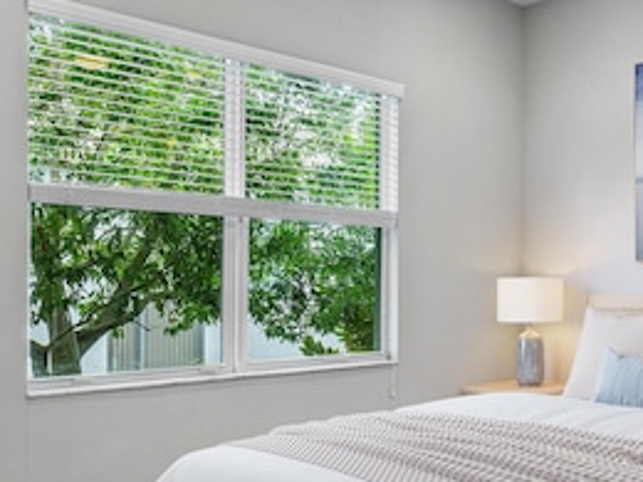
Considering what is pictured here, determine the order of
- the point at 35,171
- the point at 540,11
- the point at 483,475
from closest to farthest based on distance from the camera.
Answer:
the point at 483,475 < the point at 35,171 < the point at 540,11

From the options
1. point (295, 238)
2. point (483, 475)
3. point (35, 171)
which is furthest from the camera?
point (295, 238)

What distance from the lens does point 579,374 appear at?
3.58 metres

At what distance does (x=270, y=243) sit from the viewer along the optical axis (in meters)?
3.87

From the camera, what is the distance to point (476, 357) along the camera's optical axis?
177 inches

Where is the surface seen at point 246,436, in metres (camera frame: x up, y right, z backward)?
(-0.88, -0.32, -3.67)

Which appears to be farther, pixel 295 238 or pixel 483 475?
pixel 295 238

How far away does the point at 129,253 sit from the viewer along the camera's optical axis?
3512 millimetres

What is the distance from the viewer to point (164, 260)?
11.7ft

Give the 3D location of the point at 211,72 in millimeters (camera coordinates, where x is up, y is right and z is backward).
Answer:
(713, -439, -3708)

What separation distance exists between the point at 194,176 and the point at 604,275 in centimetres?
223

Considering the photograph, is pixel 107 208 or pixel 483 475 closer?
pixel 483 475

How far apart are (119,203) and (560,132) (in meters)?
2.50

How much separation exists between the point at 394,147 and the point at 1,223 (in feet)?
6.17

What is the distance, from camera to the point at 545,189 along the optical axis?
4.66 metres

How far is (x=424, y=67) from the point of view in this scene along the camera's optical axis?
4.38 metres

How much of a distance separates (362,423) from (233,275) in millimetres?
1163

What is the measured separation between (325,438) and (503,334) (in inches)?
91.1

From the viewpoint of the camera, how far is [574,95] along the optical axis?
4.50m

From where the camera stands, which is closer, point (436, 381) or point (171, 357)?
point (171, 357)

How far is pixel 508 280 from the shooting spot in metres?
4.41

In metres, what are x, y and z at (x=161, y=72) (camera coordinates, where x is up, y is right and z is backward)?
(0.68, -0.62, -3.57)

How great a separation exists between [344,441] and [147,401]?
47.6 inches
